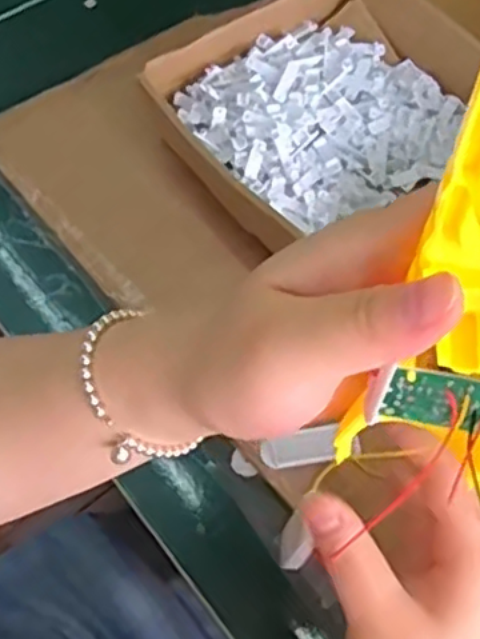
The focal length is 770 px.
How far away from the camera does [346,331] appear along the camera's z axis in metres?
0.202

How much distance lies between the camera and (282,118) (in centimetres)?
54.7

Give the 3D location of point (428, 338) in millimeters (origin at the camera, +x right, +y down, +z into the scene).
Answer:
(48, 5, 193)

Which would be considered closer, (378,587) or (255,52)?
(378,587)

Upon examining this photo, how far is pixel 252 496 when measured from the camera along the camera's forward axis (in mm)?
478

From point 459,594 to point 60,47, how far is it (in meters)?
0.544

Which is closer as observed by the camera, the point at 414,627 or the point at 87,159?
the point at 414,627

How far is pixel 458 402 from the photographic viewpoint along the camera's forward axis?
235 mm

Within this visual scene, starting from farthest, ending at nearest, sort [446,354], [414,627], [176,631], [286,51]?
[286,51] > [176,631] > [414,627] > [446,354]

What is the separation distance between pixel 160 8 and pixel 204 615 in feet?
1.665

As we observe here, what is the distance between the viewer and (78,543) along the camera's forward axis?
56.1 cm

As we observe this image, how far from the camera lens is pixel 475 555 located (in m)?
0.298

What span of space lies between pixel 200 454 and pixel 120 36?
0.387 m

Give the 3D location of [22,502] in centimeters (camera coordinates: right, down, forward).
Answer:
(-9.9, 8.3, 35.6)

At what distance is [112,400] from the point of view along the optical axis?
0.915 feet

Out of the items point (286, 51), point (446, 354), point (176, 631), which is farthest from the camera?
point (286, 51)

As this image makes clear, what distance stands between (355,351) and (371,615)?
5.52 inches

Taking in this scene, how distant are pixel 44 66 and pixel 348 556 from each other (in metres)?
0.504

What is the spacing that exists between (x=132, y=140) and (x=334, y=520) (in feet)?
1.273

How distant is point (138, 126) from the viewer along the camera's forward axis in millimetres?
587

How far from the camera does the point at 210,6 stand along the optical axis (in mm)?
686

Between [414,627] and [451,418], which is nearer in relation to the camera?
[451,418]

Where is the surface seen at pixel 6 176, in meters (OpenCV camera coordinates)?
(-0.178, -0.109, 0.581)
